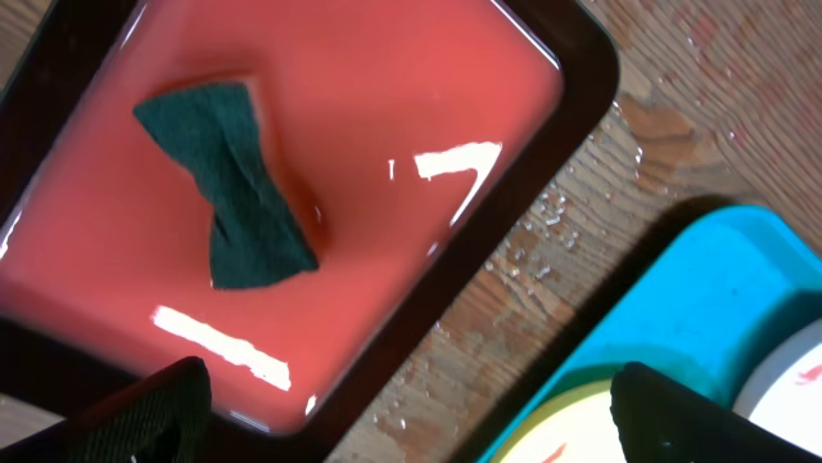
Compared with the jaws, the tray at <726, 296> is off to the right.
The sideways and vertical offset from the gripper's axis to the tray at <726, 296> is 20.3 centimetres to the right and 8.2 centimetres down.
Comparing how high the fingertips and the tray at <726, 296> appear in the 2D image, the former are lower.
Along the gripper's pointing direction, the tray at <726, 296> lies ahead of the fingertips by 15.1 centimetres.
